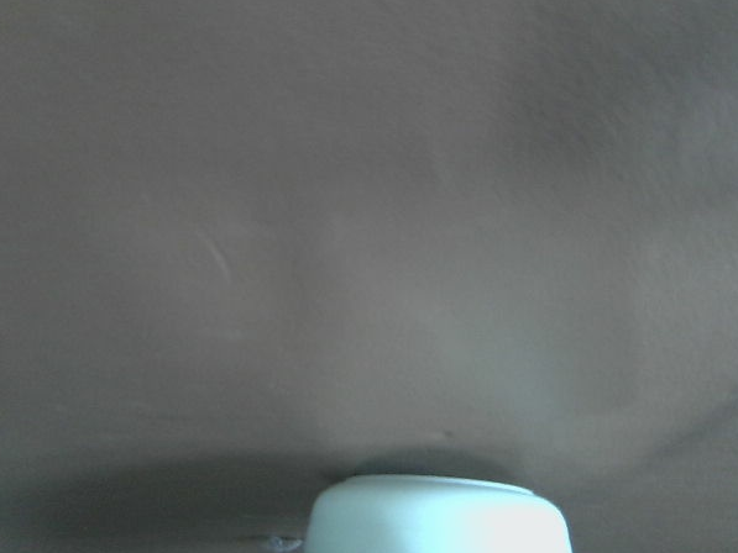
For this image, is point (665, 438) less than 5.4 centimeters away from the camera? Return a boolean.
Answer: false
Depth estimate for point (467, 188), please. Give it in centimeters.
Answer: ~6.9 centimeters
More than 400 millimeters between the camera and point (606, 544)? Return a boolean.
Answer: false
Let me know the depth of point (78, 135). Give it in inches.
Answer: ~2.6 inches
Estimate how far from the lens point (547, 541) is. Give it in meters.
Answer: ~0.115 meters
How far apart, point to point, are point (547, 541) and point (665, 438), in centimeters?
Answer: ~3.3 centimeters
